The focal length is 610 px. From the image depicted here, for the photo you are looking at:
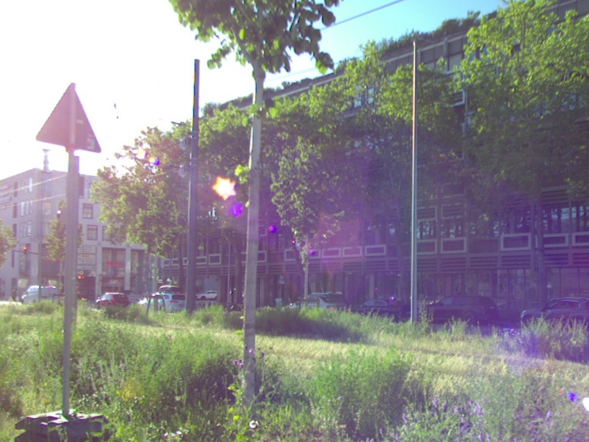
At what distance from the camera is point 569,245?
1449 inches

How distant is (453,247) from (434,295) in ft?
12.9

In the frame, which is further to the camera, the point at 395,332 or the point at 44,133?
the point at 395,332

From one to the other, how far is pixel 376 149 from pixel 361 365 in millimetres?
34322

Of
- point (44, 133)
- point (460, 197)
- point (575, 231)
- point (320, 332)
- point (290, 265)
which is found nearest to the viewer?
point (44, 133)

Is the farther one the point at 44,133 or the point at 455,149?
the point at 455,149

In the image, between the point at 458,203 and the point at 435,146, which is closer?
the point at 435,146

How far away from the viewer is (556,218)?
1735 inches

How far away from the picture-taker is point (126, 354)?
326 inches

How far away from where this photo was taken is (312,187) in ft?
65.1

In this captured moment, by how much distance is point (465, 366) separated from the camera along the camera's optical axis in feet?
30.6

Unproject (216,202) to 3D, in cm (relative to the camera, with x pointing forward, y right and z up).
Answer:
(5027, -619, 137)

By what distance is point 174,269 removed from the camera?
2796 inches

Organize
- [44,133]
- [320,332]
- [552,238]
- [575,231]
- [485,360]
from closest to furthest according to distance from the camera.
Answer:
[44,133], [485,360], [320,332], [552,238], [575,231]

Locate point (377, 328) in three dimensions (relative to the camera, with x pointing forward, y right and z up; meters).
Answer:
(17.89, 2.51, -3.14)

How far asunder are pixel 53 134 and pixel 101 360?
4.12 metres

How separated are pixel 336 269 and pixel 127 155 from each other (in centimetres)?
2261

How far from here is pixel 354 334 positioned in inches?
630

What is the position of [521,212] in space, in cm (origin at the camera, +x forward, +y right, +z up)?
(3472, 1337, 49)

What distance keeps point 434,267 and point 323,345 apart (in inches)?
1294

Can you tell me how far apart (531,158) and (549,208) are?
8.44m

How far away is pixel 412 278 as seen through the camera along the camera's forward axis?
685 inches

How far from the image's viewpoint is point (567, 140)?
3047cm
